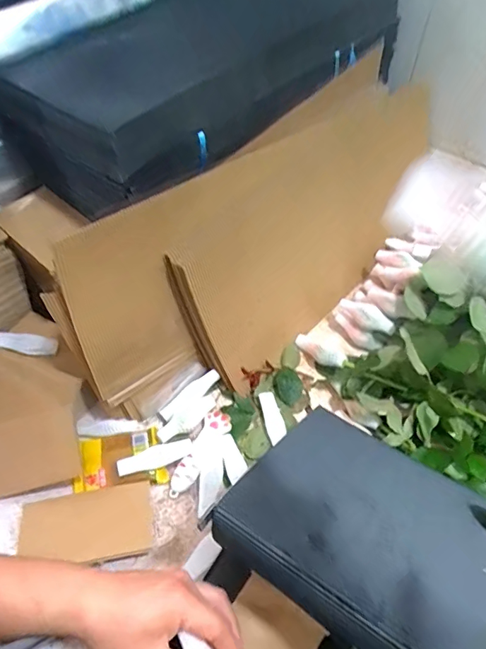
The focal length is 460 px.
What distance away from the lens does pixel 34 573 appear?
33.2 centimetres

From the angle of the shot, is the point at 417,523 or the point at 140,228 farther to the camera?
the point at 140,228

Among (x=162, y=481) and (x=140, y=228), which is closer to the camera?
(x=140, y=228)

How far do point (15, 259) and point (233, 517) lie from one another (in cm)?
46.0

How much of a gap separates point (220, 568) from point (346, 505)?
0.543 feet

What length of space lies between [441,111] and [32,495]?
0.853 metres

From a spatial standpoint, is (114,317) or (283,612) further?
(114,317)

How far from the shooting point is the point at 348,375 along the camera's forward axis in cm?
62.0

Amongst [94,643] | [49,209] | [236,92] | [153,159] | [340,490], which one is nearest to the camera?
[94,643]

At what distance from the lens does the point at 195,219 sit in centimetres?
56.8

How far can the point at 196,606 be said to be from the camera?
340 mm

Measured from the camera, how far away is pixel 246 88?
1.797ft

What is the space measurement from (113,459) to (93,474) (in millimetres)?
29

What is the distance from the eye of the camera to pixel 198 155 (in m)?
0.519

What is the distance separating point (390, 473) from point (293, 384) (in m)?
0.203

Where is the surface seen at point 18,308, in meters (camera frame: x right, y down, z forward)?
(-0.320, -0.023, 0.654)

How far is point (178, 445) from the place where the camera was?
570mm

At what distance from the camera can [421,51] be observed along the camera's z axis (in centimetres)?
75.3

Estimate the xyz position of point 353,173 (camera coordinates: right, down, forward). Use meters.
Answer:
(0.170, -0.232, 0.706)

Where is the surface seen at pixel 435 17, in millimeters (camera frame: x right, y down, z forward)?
(299, -476, 713)

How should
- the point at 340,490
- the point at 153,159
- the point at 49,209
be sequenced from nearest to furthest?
1. the point at 340,490
2. the point at 153,159
3. the point at 49,209

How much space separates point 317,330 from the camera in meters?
0.714

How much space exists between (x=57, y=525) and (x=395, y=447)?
0.416 meters
